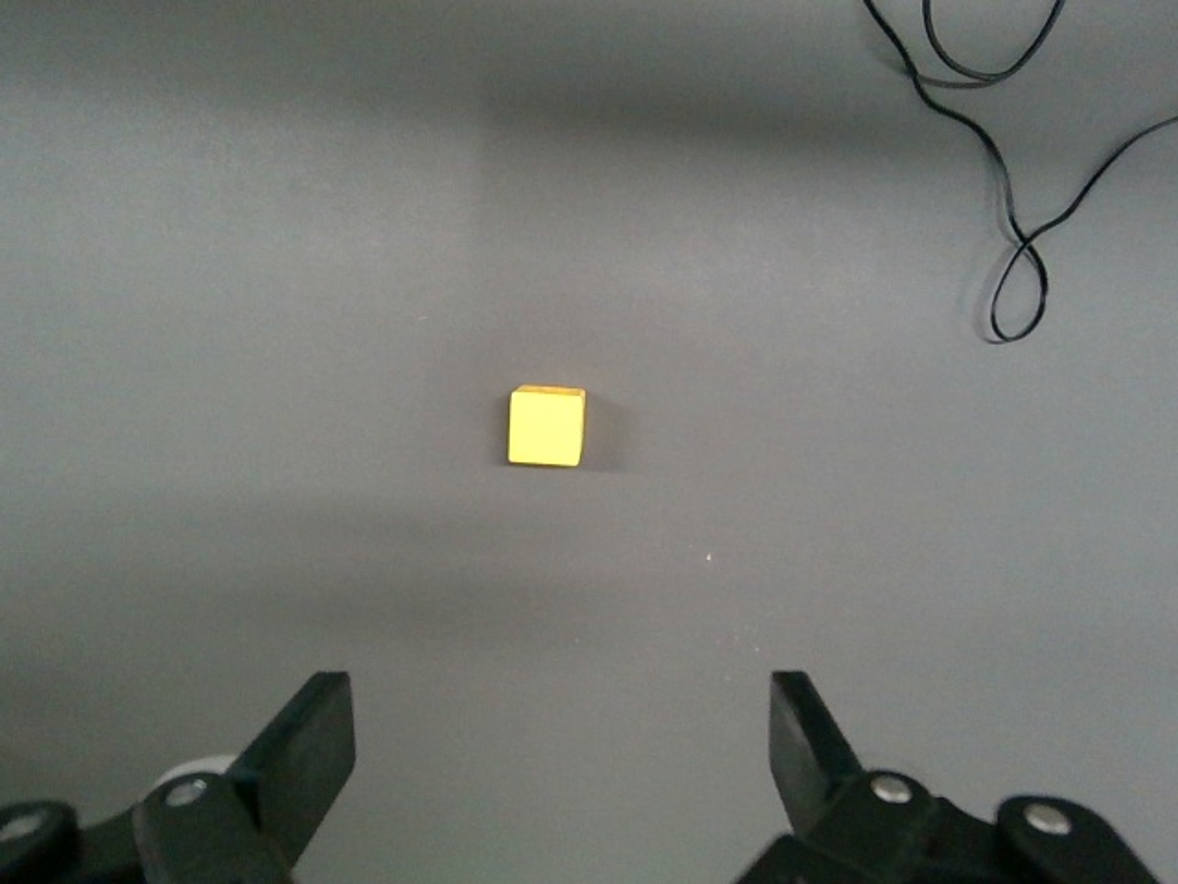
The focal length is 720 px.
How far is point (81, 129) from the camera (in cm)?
51.3
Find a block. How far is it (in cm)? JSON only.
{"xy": [545, 428], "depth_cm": 49.8}
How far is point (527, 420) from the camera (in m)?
0.497
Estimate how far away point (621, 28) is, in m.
0.499
